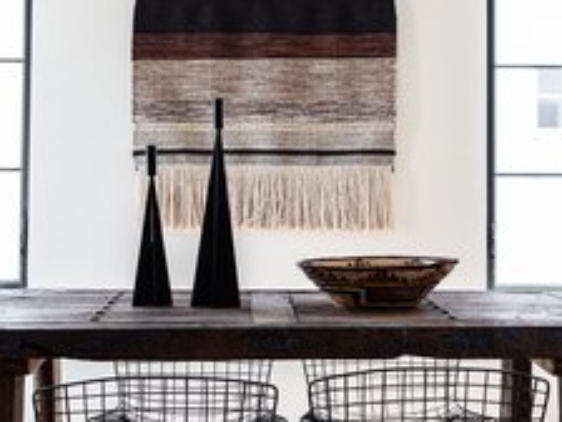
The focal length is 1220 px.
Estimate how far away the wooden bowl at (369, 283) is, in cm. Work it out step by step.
Opposite edges: (298, 266), (458, 262)
True span ≈ 38.5 cm
Apparent span = √((458 − 298)² + (266 − 262)²) = 160 px
Depth = focal length × true span ÷ apparent span = 1220 × 38.5 ÷ 160 = 293.6 cm
